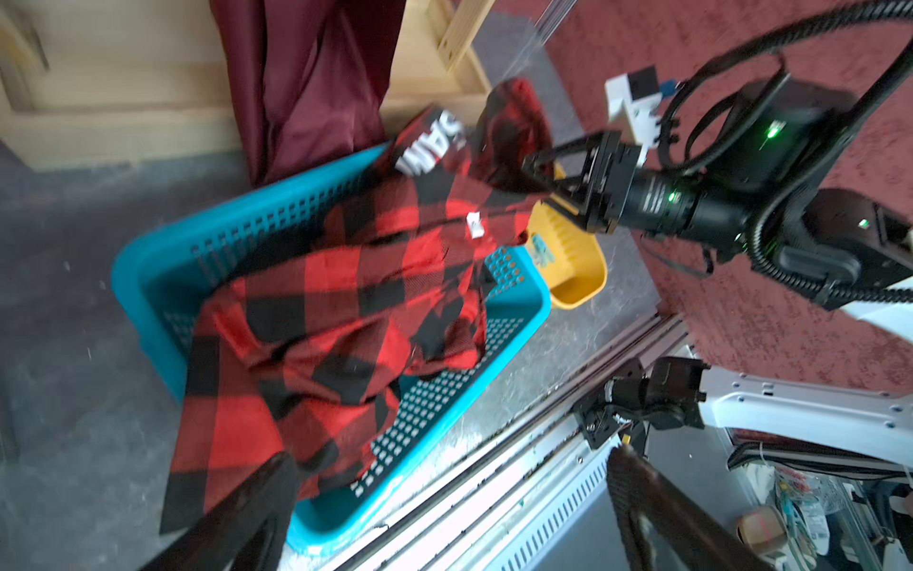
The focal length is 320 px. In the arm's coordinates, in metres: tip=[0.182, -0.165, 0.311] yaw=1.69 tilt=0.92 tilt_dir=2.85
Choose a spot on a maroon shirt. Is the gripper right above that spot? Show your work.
Maroon shirt: at (316, 74)
Going straight down, the gripper lands at: (349, 432)
Offset right in the image ≈ -0.061 m
Offset up in the image ≈ 0.276 m
Image right, in the arm's axes = (cos(yaw), sin(yaw)) = (cos(1.69), sin(1.69)) = (-0.119, 0.993)
Image up, in the arm's axes = (-sin(yaw), cos(yaw)) = (-0.993, -0.119)
Move = offset right * image right + offset up * image up = -0.061 * (-0.119, 0.993) + 0.276 * (-0.993, -0.119) = (-0.267, -0.093) m
Goal = tip + move = (0.182, -0.165) + (-0.267, -0.093) = (-0.085, -0.258) m
Distance to move = sqrt((-0.267)^2 + (-0.093)^2) = 0.283 m
Lined up (within 0.02 m)? 0.283 >= 0.02, so no
